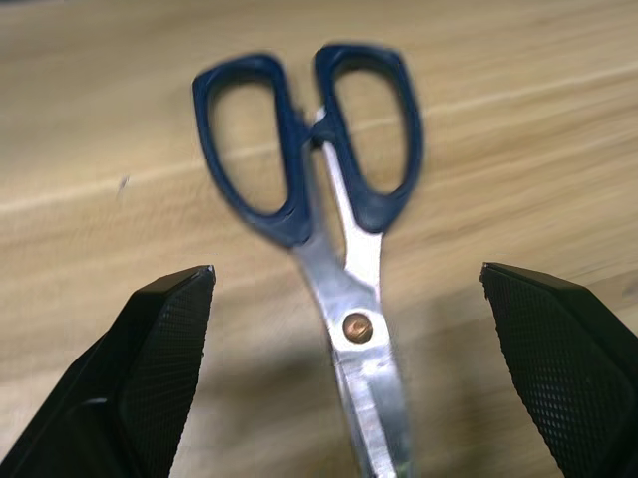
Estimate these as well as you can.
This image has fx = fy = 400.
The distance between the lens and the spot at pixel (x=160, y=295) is 7.6 cm.
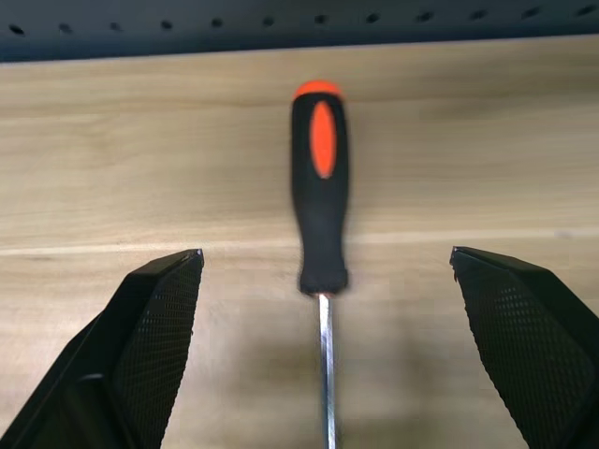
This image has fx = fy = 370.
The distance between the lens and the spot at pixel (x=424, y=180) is 16.6 cm.
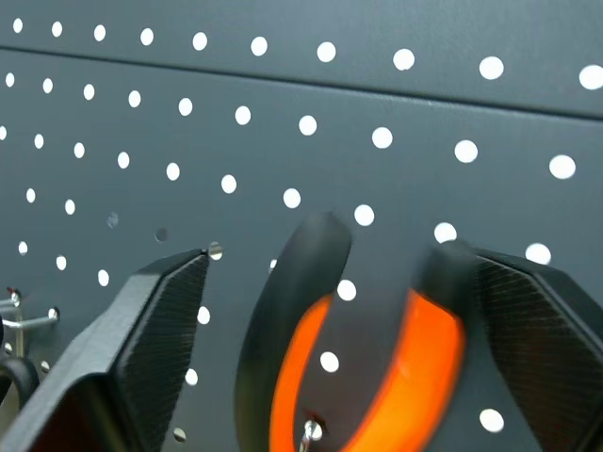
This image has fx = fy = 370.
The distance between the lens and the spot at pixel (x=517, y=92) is 10.4 cm.
